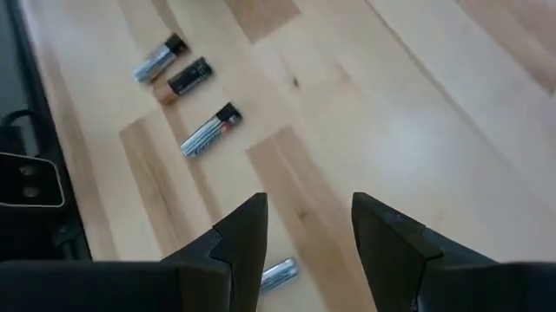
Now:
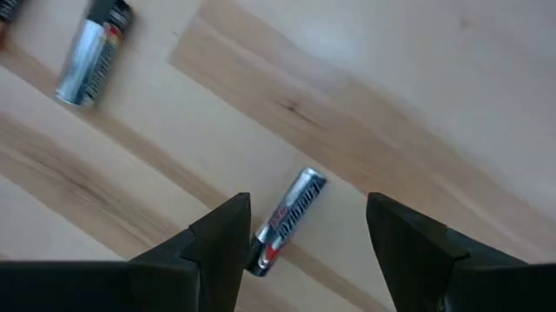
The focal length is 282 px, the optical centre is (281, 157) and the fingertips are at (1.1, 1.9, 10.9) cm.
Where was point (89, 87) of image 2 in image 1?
[198, 147]
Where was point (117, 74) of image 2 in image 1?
[215, 146]
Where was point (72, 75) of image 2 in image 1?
[192, 138]
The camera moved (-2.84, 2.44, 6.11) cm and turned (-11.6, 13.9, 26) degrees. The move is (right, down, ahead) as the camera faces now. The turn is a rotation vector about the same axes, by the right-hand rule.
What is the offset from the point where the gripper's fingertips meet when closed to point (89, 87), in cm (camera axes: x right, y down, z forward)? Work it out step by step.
In image 1: (198, 147)
Lens distortion: small
Corrected for the turn = (198, 147) rotated by (11.6, -13.9, -26) degrees = (108, 146)
Shift in y = 146 - 87 = 59 px
Pixels from centre = 146 - 157 = -11 px
Depth = (focal length · move down - pixels from centre · move ahead) / shift = (282 · 2.44 - (-11) · 6.11) / 59 = (688.08 - (-67.21)) / 59 = 755.29 / 59 = 12.8 cm
Right of the camera = (x - centre x) · depth / focal length = (89 - 281) · 12.8 / 282 = -8.7 cm
Down from the camera = (y - centre y) · depth / focal length = (87 - 157) · 12.8 / 282 = -3.2 cm
From the fingertips = (right, down, depth) - fingertips = (-8.7, -3.2, 12.8) - (1.1, 1.9, 10.9) = (-9.8, -5.1, 1.9) cm
Between the fingers? no
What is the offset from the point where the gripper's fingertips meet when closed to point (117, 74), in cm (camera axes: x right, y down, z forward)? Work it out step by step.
In image 1: (215, 146)
Lens distortion: small
Corrected for the turn = (215, 146) rotated by (11.6, -13.9, -26) degrees = (126, 136)
Shift in y = 136 - 74 = 62 px
Pixels from centre = 136 - 157 = -21 px
Depth = (focal length · move down - pixels from centre · move ahead) / shift = (282 · 2.44 - (-21) · 6.11) / 62 = (688.08 - (-128.31)) / 62 = 816.39 / 62 = 13.2 cm
Right of the camera = (x - centre x) · depth / focal length = (117 - 281) · 13.2 / 282 = -7.7 cm
Down from the camera = (y - centre y) · depth / focal length = (74 - 157) · 13.2 / 282 = -3.9 cm
From the fingertips = (right, down, depth) - fingertips = (-7.7, -3.9, 13.2) - (1.1, 1.9, 10.9) = (-8.8, -5.8, 2.3) cm
Between the fingers? no
